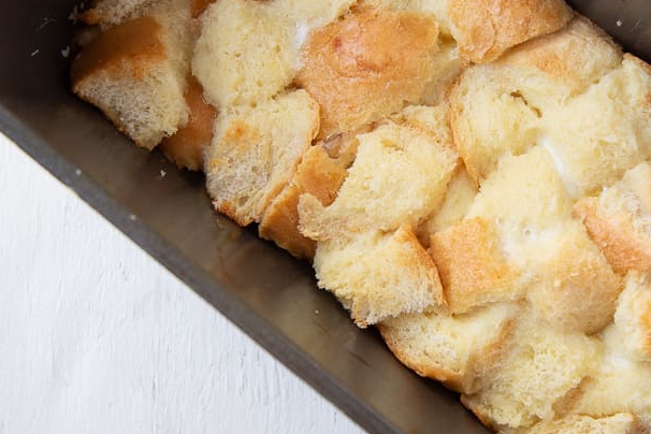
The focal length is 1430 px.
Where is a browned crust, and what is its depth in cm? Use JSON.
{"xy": [366, 66], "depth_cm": 40.0}
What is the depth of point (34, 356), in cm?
45.9
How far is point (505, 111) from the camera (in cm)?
40.5
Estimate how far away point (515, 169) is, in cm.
40.2
